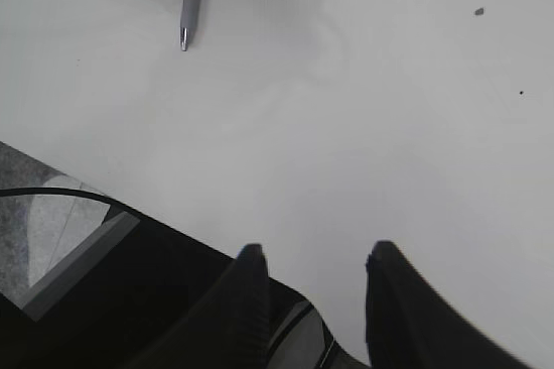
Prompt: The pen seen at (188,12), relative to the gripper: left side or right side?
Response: left

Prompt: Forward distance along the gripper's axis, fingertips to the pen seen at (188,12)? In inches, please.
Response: 11.0 in

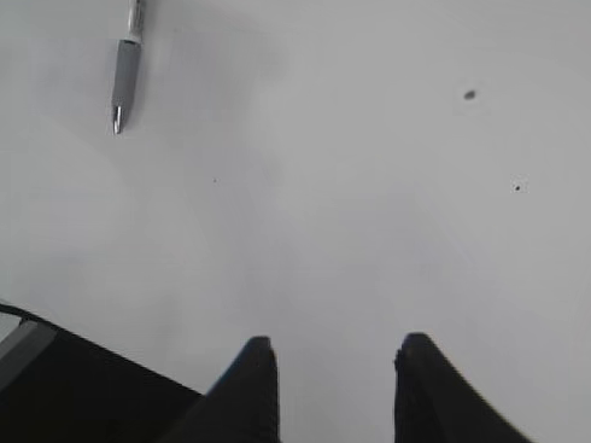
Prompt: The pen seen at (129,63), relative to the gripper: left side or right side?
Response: left

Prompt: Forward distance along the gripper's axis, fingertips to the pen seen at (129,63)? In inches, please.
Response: 10.7 in

